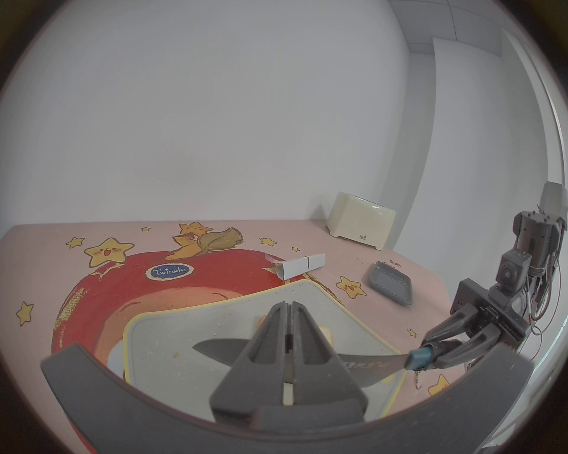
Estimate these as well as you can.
Prompt: What's the distance to the point at (398, 303) from the camera position (cm)? Answer in JSON.
Response: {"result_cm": 23.6}

Prompt: From where this photo was taken, how far away is the point at (377, 297) (cm)? Answer in JSON.
Response: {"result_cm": 24.8}

Prompt: What's the z-distance of the point at (279, 176) from the camera (cm)? Answer in JSON.
Response: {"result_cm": 45.5}

Prompt: Find the depth of the point at (330, 283). Report lengths in cm. Answer in JSON.
Response: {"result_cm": 25.9}

Prompt: Need the closer of the point at (216, 260) and the point at (242, 309) to the camera. Answer in JSON.
Response: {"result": "point at (242, 309)"}

Prompt: Find out if the point at (272, 95) is farther than 53 cm from the camera
Answer in JSON.
Response: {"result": false}

Prompt: Give an estimate of the distance between the point at (330, 283) and the point at (279, 176). Report lengths in cm. Answer in JSON.
Response: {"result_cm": 33.6}

